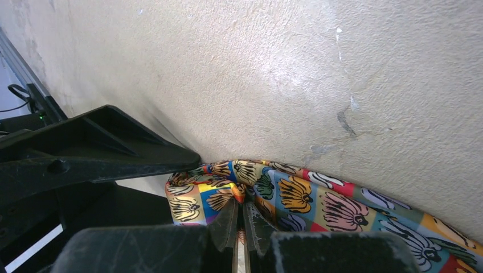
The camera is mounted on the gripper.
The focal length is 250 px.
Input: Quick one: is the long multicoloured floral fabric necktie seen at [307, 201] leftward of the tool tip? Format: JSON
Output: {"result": false}
